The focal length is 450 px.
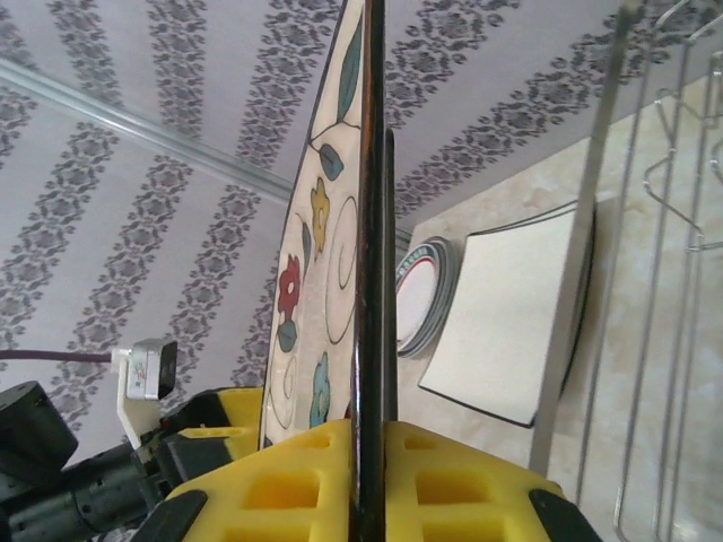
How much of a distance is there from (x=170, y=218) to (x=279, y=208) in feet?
0.664

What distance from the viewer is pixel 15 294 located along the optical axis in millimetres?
709

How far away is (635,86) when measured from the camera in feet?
1.367

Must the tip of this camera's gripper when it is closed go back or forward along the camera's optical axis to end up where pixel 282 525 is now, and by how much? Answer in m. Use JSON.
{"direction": "back", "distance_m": 0.035}

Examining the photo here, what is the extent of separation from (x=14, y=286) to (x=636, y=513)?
86.7 cm

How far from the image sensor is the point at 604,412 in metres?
0.356

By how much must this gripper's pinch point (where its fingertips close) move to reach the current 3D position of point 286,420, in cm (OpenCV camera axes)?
(-3.2, 2.6, 9.4)

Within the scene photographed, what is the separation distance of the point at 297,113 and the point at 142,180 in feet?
1.133

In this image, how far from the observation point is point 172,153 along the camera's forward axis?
32.04 inches

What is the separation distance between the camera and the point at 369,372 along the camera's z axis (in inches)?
2.83

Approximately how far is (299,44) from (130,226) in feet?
1.544

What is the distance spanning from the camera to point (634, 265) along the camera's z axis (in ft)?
1.248

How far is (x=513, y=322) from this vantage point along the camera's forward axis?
503 mm

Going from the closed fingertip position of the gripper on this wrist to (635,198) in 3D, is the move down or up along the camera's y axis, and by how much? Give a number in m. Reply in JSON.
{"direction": "up", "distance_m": 0.107}

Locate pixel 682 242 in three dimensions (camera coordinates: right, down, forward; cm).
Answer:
(25.3, -2.7, 34.7)

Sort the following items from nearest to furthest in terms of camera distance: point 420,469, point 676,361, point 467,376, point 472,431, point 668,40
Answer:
point 420,469, point 676,361, point 668,40, point 472,431, point 467,376

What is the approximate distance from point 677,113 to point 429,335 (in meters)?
0.378

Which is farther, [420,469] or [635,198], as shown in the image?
[635,198]

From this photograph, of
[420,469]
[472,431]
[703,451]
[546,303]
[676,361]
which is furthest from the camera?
[472,431]

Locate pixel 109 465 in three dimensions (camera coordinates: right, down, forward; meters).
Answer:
(-0.186, 0.140, 0.323)

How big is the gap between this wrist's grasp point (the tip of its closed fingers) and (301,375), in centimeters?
8.0

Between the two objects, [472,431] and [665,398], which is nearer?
[665,398]

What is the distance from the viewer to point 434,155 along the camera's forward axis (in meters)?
0.637

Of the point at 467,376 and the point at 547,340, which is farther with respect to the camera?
the point at 467,376

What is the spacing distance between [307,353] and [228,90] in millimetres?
583

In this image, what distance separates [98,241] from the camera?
2.495ft

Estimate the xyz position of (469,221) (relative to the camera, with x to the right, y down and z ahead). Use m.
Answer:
(0.167, -0.084, 0.691)
